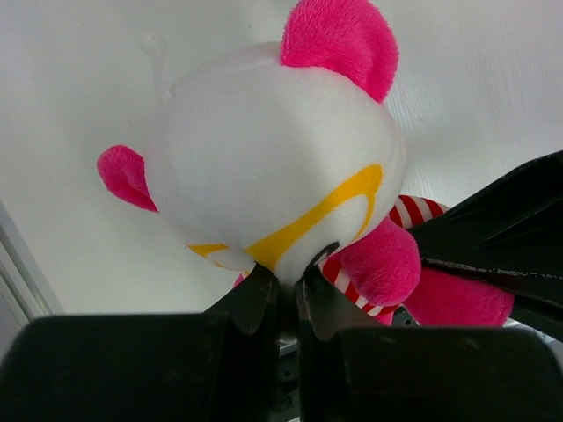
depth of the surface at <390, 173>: 4 inches
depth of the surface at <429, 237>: 6 inches
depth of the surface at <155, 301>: 13 inches
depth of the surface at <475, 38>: 13 inches
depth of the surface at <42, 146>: 12 inches
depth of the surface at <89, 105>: 12 inches
